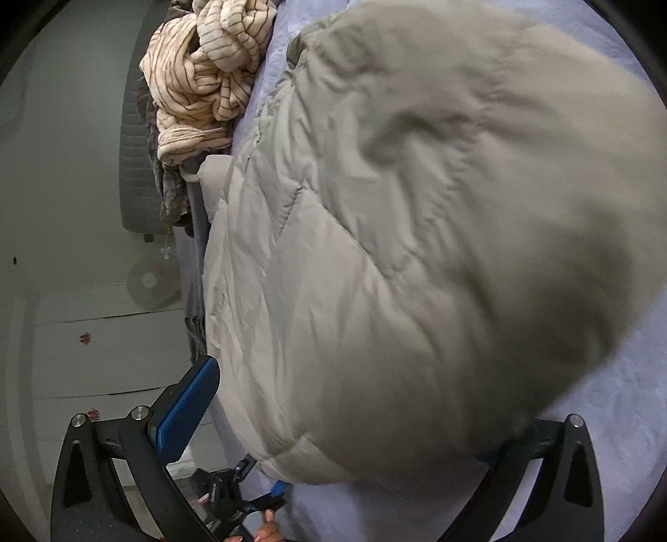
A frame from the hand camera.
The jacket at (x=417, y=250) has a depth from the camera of 6.1 centimetres.
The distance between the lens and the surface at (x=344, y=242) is 7.8 centimetres.
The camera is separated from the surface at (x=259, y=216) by 11.6 centimetres.
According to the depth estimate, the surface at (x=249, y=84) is 33.0 centimetres from the camera.
